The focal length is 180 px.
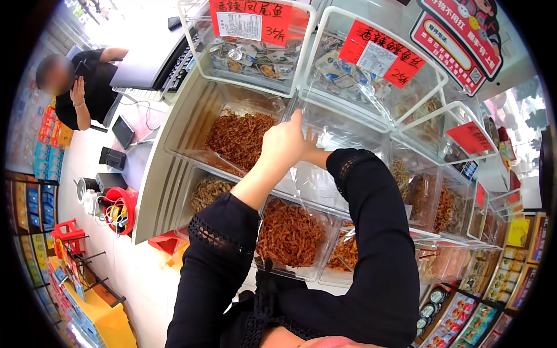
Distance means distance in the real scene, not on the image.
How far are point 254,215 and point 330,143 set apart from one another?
1.498ft

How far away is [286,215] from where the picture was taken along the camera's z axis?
68.6 cm

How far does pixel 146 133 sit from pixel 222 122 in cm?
29.8

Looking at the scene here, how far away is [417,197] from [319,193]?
1.526 feet

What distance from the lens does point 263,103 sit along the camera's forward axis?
0.597 m

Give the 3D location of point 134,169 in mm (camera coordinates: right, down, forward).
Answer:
(-502, -4, 467)

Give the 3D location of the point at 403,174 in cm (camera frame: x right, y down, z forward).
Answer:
(52.7, 1.6, 63.3)

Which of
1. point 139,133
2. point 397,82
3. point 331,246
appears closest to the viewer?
point 397,82

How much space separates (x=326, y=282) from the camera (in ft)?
1.893

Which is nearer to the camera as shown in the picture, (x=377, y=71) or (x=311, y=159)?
(x=377, y=71)

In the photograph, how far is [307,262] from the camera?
653 mm

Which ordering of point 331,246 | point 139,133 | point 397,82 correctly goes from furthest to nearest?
point 331,246
point 139,133
point 397,82

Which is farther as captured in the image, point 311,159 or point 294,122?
point 311,159

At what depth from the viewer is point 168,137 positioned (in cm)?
41.6

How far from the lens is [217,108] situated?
64.2cm

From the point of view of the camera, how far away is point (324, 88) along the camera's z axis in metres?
0.481

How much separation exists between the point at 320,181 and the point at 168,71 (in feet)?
1.784

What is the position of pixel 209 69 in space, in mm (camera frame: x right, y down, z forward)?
(-225, -322, 474)

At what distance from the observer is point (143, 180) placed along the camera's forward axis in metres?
0.371

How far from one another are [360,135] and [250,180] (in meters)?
0.444

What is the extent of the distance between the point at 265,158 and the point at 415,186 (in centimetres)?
69.3

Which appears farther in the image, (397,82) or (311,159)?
(311,159)

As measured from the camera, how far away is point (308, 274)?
2.046ft
